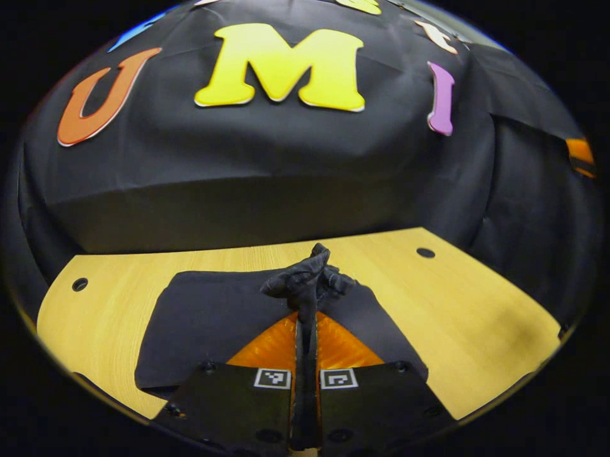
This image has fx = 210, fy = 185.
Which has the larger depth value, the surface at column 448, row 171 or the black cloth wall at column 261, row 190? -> surface at column 448, row 171
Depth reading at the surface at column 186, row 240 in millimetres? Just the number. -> 398
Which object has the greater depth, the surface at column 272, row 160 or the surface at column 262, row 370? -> surface at column 272, row 160
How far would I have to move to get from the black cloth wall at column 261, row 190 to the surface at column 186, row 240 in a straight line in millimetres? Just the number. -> 213
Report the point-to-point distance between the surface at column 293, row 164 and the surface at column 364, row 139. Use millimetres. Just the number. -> 171
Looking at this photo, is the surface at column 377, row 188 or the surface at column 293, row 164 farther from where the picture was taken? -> surface at column 377, row 188
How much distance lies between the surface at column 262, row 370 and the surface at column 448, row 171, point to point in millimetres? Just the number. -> 723
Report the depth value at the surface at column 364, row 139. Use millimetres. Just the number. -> 391
